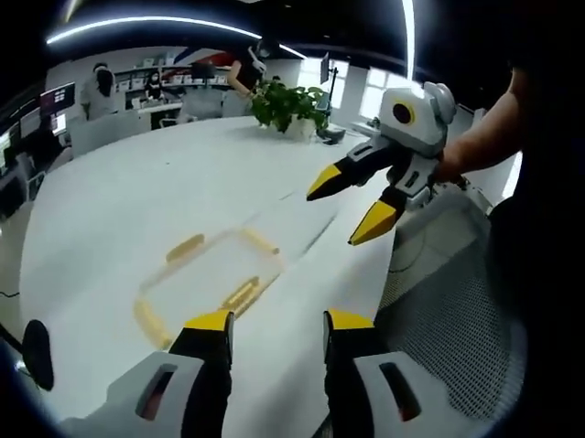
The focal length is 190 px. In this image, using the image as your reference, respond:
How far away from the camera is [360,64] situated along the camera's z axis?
403.5cm

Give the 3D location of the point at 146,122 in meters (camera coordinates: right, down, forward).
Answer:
(-2.046, -1.366, 1.899)

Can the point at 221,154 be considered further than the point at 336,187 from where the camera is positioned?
Yes

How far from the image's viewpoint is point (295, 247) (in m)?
0.29

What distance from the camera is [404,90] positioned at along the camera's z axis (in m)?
0.14

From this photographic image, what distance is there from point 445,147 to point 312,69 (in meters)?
6.22

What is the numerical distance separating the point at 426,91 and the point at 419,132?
0.05m

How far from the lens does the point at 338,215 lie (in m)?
0.39

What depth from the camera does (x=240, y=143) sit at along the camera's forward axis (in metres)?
0.69

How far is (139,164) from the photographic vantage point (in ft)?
1.46

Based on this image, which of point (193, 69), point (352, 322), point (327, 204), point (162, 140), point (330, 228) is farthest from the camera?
point (193, 69)

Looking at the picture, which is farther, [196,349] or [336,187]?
[336,187]

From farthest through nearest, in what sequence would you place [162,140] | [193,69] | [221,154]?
[193,69] > [162,140] > [221,154]

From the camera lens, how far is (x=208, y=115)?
229.7 cm

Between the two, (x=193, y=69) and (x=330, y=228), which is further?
(x=193, y=69)

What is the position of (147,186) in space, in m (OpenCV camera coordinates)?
(-0.334, -0.078, 0.354)

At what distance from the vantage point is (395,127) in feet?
0.59

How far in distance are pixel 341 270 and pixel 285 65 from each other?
6.67 m

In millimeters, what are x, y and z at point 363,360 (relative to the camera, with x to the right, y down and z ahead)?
(26, 50, 52)

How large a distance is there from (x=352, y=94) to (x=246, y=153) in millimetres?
5516

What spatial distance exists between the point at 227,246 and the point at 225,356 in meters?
0.22

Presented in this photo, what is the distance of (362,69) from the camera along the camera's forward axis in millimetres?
4084

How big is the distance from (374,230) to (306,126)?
30.91 inches
